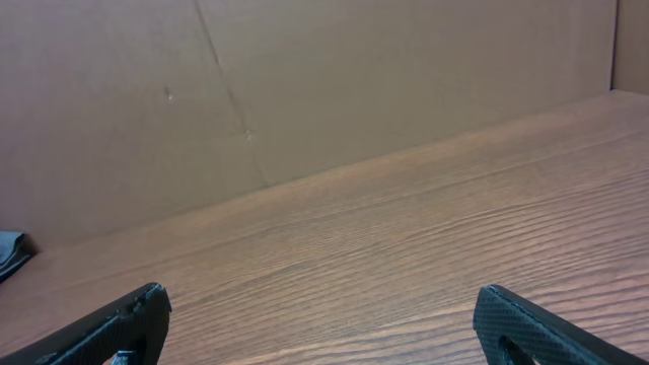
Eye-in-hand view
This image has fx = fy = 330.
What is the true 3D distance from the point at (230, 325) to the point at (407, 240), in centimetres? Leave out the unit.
21.9
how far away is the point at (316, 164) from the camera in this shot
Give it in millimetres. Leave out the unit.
632
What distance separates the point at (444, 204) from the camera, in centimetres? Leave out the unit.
43.3
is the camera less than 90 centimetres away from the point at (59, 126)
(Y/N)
Y
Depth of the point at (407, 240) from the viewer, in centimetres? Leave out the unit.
39.1
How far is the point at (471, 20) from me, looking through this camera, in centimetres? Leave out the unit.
53.8
